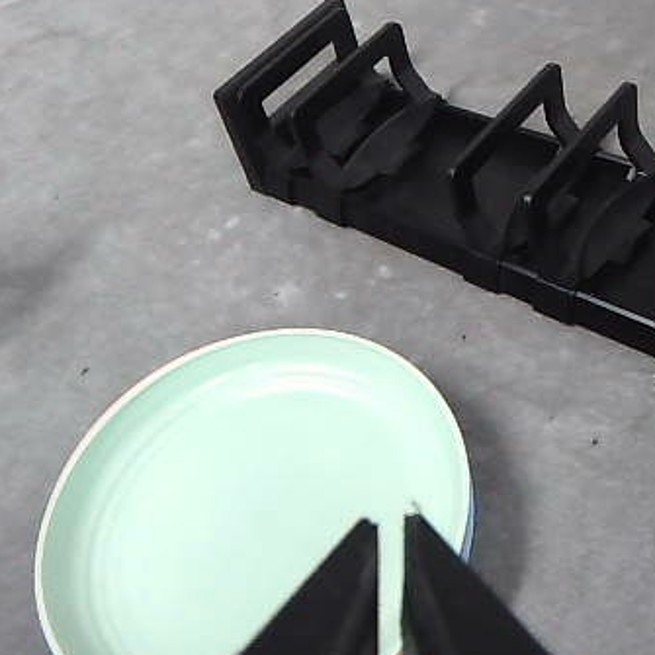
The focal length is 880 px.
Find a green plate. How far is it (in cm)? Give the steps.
Location: (204, 495)
Opposite edges: (36, 564), (467, 476)
Size in pixels = sqrt((467 - 36)**2 + (564 - 476)**2) = 440 px
True size ~ 19.9 cm
Distance from the camera = focal length * true size / size in pixels = 880 * 19.9 / 440 = 39.8 cm
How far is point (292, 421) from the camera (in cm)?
45.3
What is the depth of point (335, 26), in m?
0.59
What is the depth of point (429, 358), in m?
0.48
